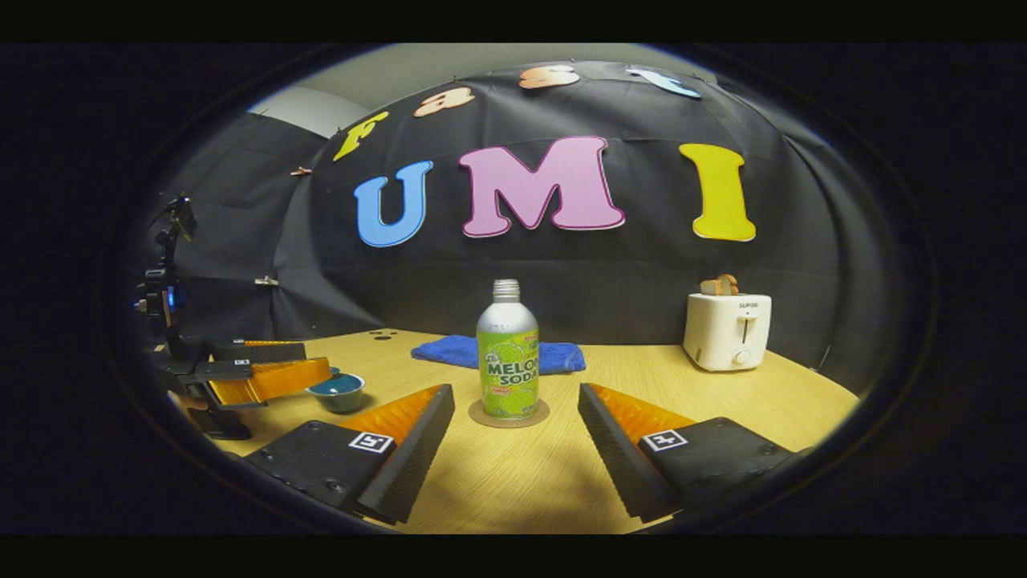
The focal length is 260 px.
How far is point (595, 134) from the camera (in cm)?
48.7
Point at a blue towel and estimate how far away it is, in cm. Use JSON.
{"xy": [454, 350], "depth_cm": 52.3}
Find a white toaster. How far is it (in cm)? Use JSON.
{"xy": [728, 318], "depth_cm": 31.5}
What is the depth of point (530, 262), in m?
0.59
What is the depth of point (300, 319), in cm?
69.9
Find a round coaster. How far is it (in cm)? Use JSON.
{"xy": [476, 412], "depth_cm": 28.9}
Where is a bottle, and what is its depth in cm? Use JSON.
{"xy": [508, 326], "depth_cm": 25.9}
